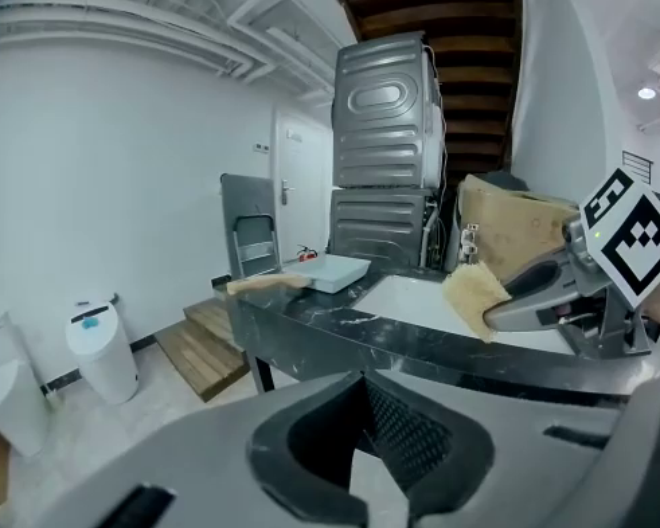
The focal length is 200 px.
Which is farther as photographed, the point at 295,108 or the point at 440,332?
the point at 295,108

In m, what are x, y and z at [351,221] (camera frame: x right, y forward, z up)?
(0.112, 1.067, 0.230)

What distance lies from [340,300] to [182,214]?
193.7cm

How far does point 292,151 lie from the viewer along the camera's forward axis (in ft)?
8.713

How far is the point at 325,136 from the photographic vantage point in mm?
3155

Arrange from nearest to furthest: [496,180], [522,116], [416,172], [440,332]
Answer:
[440,332], [416,172], [496,180], [522,116]

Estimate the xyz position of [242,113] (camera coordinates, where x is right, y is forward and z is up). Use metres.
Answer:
(-1.017, 1.947, 1.673)

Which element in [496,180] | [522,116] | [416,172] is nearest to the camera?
[416,172]

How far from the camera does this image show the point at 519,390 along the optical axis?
15.7 cm

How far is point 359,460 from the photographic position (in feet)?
2.165

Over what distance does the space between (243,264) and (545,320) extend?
222.5cm

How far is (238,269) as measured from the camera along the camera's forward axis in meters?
2.003

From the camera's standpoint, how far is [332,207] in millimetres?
1113

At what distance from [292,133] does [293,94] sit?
596 millimetres

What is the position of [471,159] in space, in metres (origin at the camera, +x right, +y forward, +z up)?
(1.688, 1.987, 1.324)

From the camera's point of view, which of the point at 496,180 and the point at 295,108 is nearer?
the point at 496,180

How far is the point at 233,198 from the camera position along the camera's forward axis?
6.205 ft

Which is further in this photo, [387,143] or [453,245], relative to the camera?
[453,245]

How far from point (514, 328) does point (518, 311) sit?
0.073ft

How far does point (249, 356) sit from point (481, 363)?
0.517 m

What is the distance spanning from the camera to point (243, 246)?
6.707ft

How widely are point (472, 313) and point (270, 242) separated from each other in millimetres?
2346

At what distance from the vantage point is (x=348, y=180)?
1017mm
